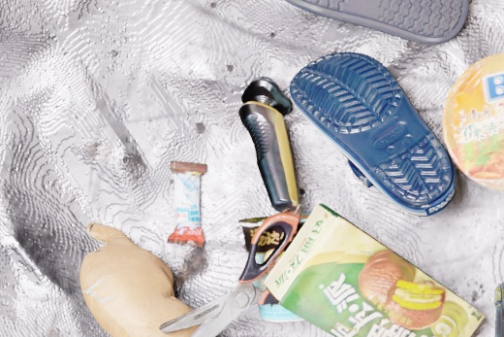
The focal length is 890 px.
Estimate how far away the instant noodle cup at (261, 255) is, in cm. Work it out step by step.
Opposite edges: (273, 215), (292, 322)
Real span ≈ 12.8 cm
Apparent span = √((292 − 273)² + (322 − 215)²) = 109 px
Depth = focal length × real span ÷ apparent span = 890 × 12.8 ÷ 109 = 104.5 cm
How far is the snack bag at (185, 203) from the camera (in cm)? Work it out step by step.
Opposite edges: (188, 162), (185, 244)
Real span ≈ 10.1 cm
Apparent span = √((188 − 185)² + (244 − 162)²) = 82 px
Depth = focal length × real span ÷ apparent span = 890 × 10.1 ÷ 82 = 109.6 cm
